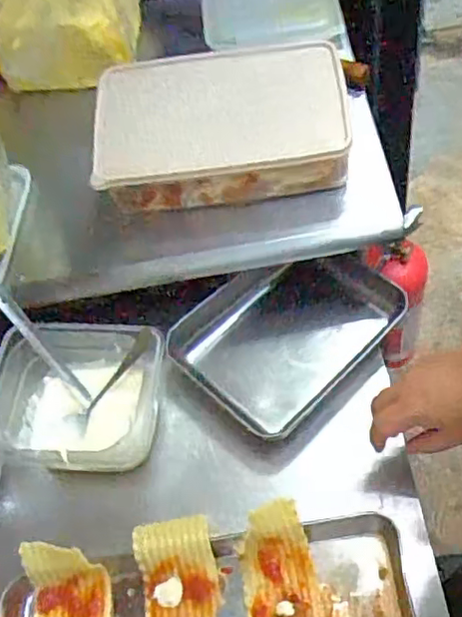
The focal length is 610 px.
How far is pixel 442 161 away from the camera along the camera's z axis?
1816 millimetres

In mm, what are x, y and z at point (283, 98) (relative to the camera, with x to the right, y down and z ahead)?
(70, -255, 788)

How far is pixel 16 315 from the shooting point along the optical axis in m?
0.693

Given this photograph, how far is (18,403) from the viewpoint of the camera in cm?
70.4

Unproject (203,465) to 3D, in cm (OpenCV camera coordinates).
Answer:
(-3.1, 18.3, 70.4)

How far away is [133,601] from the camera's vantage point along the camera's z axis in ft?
2.015

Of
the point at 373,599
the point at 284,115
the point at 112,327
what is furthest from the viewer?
the point at 284,115

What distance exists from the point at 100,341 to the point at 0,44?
0.374 metres

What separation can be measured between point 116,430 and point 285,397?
0.641 feet

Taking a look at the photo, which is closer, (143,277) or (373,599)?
(373,599)

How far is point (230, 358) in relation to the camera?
738mm

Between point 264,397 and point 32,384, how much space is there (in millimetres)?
256

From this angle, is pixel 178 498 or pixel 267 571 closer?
pixel 267 571

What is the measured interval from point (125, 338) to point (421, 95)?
5.077ft

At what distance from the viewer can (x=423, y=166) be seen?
1.809 metres

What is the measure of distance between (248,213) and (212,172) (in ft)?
0.223

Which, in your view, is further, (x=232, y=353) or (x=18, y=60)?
(x=18, y=60)

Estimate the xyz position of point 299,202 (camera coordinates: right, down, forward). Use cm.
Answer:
(8.3, -12.2, 72.8)

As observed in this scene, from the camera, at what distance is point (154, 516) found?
70.7cm

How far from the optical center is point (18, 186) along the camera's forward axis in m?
0.794

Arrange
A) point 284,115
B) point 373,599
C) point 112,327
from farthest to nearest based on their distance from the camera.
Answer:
point 284,115 > point 112,327 > point 373,599

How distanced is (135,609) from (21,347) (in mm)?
299

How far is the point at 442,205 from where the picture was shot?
1.734 meters
